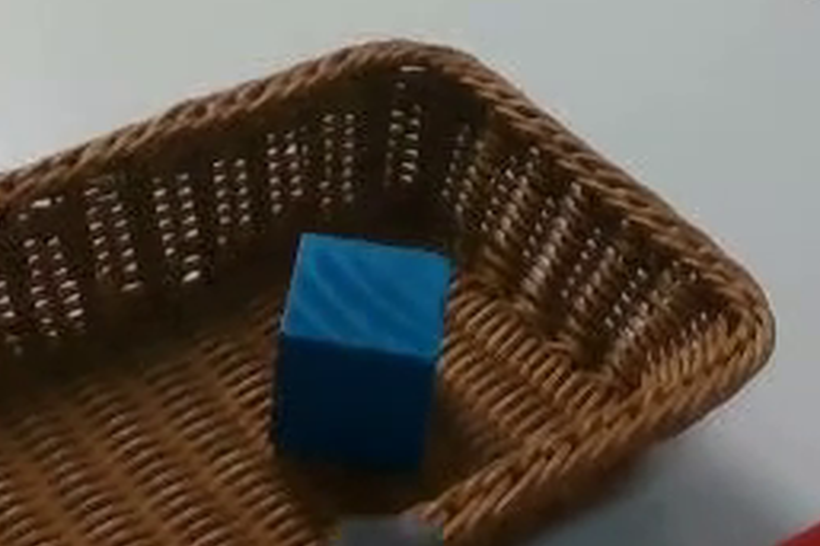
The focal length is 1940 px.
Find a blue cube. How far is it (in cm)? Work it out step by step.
Location: (362, 333)
Endpoints: (343, 463), (373, 245)
Apparent size = √((373 - 343)² + (463 - 245)²) = 220 px
Physical size ≈ 7.0 cm
Depth = focal length · physical size / apparent size = 1940 · 7.0 / 220 = 61.7 cm
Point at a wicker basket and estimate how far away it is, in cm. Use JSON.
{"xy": [4, 375], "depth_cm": 63.9}
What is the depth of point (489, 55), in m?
0.841
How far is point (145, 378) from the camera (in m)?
0.645
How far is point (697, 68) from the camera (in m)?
0.850
